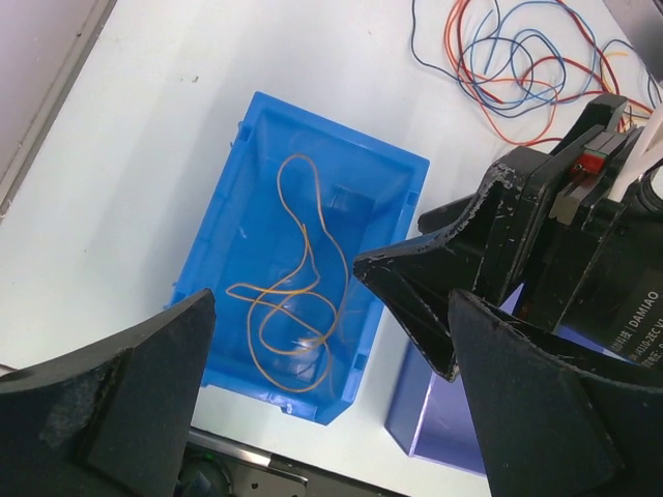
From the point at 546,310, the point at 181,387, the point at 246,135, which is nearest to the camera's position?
the point at 181,387

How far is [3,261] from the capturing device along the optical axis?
372 mm

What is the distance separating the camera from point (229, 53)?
428mm

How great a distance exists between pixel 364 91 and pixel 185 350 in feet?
1.303

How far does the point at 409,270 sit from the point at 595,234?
8.0 cm

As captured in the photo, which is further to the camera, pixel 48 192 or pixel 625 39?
pixel 625 39

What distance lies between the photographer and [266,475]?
1.272 feet

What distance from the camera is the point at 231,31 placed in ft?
1.414

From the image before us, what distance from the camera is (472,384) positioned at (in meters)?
0.125

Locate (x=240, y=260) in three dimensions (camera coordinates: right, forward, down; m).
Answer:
(-0.094, 0.406, 0.009)

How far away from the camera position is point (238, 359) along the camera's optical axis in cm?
39.5

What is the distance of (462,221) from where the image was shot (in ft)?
0.481

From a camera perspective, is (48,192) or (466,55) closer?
(48,192)

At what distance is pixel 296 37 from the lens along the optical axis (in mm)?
443

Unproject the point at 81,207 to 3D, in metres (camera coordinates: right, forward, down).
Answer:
(-0.245, 0.388, -0.043)

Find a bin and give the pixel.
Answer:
[233, 228]

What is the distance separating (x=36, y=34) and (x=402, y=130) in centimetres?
37.3

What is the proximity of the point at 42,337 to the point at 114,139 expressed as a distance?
0.200 meters
